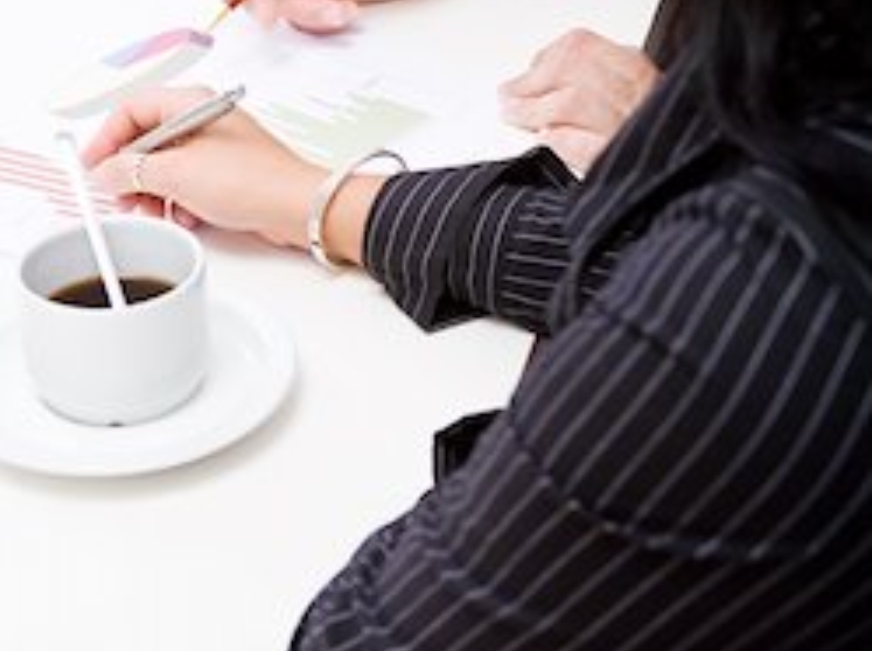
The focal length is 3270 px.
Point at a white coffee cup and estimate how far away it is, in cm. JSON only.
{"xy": [117, 337], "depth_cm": 141.1}
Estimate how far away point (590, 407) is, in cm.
121.5
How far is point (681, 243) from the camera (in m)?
1.221
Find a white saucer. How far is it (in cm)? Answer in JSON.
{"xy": [134, 446], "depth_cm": 142.0}
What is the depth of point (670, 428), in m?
1.198
